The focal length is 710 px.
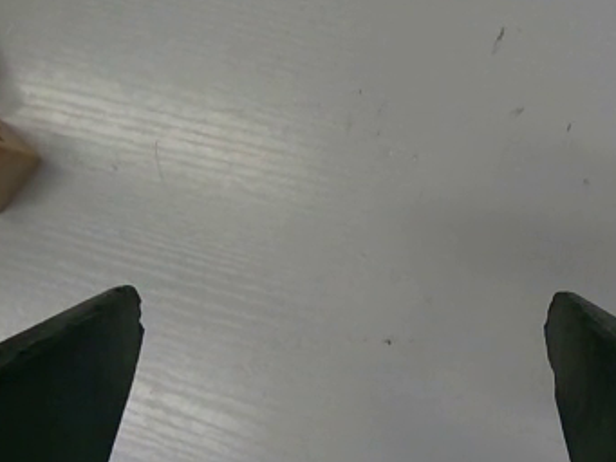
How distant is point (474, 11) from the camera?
0.27 metres

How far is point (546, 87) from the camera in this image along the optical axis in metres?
0.26

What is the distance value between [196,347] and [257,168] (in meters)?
0.07

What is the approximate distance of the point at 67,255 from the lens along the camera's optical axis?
0.29 m

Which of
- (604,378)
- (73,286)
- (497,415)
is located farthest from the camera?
(73,286)

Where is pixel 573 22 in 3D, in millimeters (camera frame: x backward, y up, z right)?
(-258, 78, 100)

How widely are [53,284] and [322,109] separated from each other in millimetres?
127

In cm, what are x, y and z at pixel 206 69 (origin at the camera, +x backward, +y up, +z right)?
(-28.4, 6.4, -4.0)

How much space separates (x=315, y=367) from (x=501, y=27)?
0.15 m

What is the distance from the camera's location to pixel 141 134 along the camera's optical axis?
288mm

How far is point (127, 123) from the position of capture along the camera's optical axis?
0.949 feet

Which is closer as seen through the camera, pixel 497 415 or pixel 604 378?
pixel 604 378

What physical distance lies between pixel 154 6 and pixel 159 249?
0.10 meters

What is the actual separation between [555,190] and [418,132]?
5.5cm

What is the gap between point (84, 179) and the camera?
11.46 inches

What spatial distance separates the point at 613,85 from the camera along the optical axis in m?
0.25

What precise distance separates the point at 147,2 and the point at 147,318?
0.13 meters

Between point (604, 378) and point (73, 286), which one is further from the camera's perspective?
point (73, 286)

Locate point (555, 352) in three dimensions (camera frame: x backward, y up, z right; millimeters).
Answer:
(-140, -25, 50)

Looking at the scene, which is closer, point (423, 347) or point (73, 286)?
point (423, 347)

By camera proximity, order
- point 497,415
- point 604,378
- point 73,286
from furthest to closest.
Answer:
point 73,286
point 497,415
point 604,378

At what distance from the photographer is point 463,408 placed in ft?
0.84

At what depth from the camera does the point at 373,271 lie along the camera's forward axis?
26.6 cm
